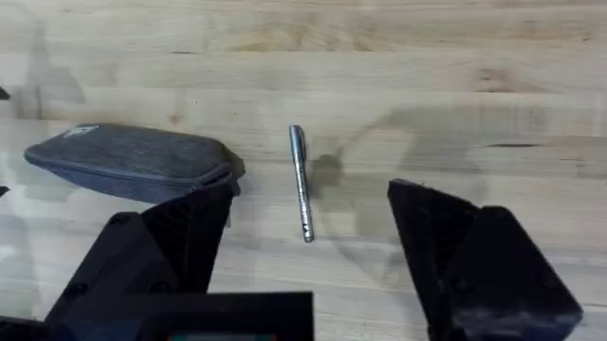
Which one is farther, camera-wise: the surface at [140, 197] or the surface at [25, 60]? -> surface at [25, 60]
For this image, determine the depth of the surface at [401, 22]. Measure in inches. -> 15.5
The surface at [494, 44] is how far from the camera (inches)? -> 14.9
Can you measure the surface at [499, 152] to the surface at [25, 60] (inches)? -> 24.5
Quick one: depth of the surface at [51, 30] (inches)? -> 18.4
